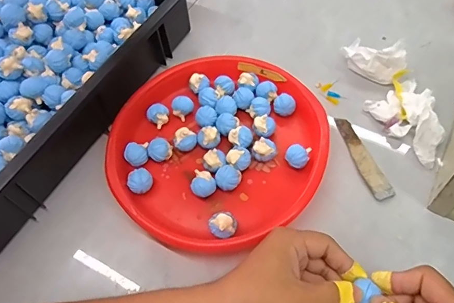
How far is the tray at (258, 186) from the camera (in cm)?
49.0
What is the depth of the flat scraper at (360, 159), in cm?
48.4
